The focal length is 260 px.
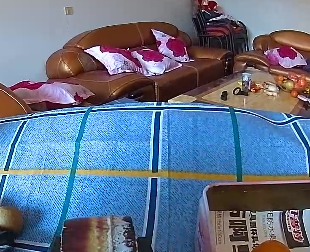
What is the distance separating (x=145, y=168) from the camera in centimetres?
24.1

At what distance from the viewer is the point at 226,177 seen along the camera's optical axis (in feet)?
0.757

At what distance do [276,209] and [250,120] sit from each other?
0.322 ft

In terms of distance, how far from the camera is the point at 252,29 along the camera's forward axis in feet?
12.451

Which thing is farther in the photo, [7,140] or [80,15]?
[80,15]

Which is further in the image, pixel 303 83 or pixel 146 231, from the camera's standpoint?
pixel 303 83

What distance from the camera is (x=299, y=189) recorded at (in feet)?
0.626

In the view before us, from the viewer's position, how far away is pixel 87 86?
1899 mm

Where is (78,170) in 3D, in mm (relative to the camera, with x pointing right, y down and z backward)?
(-74, 43, -241)

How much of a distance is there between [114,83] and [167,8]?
2.304 meters

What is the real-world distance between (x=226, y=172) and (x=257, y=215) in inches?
1.98

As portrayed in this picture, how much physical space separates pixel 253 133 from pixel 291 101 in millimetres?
1508

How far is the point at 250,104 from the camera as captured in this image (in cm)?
145.8

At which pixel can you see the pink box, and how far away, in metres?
[286, 188], 0.190 metres

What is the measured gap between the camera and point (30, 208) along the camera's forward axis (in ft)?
0.711

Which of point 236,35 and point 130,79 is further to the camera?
point 236,35

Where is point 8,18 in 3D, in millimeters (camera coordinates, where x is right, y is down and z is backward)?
(-1236, -1050, -1946)

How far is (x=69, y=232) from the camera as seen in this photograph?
95 mm
